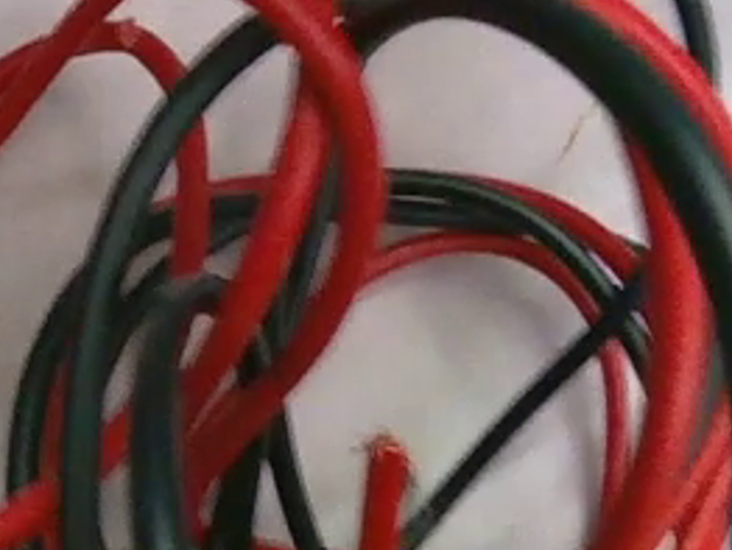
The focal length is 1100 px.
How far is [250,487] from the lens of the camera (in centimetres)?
11.8

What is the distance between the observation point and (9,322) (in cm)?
11.7

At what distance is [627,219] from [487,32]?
0.03 meters

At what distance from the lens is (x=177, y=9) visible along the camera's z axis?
0.13m

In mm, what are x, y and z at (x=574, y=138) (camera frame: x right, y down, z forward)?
(29, -19, 158)

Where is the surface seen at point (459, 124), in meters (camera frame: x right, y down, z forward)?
(0.012, -0.020, 0.149)

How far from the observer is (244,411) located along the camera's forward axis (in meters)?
0.09

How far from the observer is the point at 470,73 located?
0.495 ft

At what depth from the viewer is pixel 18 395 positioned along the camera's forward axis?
105mm

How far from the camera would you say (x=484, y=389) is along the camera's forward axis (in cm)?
14.4

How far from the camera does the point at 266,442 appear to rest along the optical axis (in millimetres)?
119

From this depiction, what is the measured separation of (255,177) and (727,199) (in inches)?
3.07

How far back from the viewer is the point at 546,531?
0.476ft

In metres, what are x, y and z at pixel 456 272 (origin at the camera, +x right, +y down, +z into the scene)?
(0.012, 0.000, 0.145)
